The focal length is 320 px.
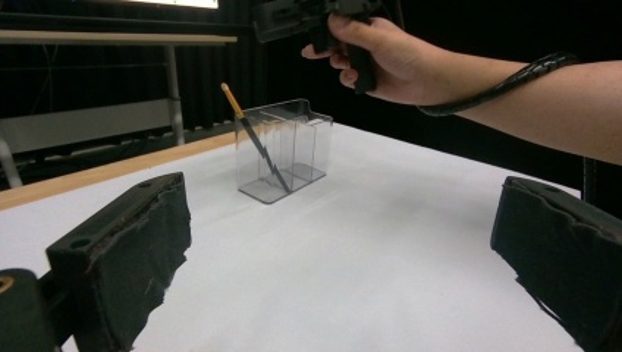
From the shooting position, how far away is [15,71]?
1496 mm

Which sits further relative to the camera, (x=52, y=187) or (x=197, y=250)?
(x=52, y=187)

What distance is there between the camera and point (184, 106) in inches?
94.54

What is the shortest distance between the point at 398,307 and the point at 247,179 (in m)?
0.23

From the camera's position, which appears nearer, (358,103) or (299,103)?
(299,103)

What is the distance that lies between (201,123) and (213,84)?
1.078 feet

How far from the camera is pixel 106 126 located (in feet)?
5.31

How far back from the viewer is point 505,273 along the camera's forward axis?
30.5cm

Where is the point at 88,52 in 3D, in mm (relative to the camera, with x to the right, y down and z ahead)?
(-1180, -661, 1676)

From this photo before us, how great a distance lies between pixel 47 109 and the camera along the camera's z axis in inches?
64.33

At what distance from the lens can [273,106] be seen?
1.386 ft

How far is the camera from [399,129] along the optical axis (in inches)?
51.17

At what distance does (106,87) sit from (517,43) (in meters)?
1.97

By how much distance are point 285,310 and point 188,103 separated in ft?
8.04

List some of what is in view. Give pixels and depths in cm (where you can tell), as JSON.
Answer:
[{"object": "clear box", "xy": [286, 150]}, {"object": "pencil", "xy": [250, 132], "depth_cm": 36.5}]

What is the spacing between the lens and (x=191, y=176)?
1.438ft

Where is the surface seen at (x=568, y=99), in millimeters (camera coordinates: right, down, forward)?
(232, -70, 285)

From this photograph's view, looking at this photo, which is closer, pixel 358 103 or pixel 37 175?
pixel 358 103
